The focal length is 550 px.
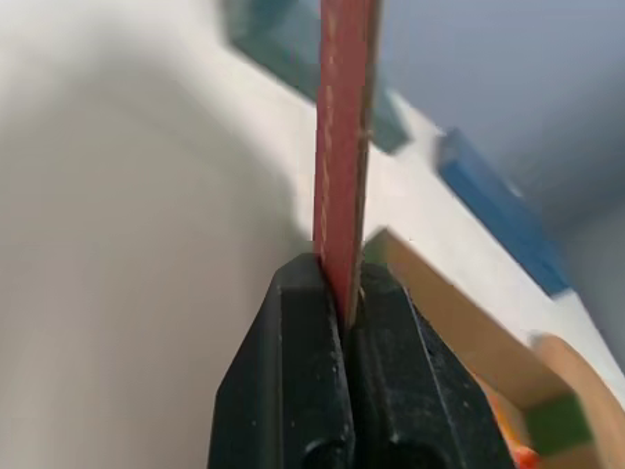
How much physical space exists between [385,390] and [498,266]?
64.0 cm

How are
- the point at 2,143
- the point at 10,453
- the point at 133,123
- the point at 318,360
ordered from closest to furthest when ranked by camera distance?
the point at 318,360 < the point at 10,453 < the point at 2,143 < the point at 133,123

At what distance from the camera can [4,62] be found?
0.26 m

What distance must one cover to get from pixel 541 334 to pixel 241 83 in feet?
1.40

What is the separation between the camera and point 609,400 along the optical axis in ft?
2.09

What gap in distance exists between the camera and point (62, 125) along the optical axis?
26.5 centimetres

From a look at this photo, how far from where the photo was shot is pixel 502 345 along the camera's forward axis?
1.409 ft

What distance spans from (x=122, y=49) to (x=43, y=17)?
2.12 inches

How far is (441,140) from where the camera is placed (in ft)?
2.62

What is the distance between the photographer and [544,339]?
60.2 cm

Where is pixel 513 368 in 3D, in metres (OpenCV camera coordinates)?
(0.157, 0.104, 0.438)

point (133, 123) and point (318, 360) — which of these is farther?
point (133, 123)

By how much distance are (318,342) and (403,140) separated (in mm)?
561

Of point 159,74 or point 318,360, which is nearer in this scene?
point 318,360

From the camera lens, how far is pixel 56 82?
28.0 centimetres

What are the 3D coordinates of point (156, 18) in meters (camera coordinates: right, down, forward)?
(-0.120, -0.167, 0.408)

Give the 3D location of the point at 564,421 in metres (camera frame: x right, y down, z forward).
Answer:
(0.185, 0.137, 0.413)

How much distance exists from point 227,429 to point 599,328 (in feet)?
3.04

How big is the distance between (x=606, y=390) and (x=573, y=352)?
0.06 m

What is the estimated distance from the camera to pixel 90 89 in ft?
0.98

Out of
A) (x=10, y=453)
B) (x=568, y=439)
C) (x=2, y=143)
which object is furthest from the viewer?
(x=568, y=439)

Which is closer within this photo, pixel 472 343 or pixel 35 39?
pixel 35 39

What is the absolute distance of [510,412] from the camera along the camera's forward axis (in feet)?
1.44
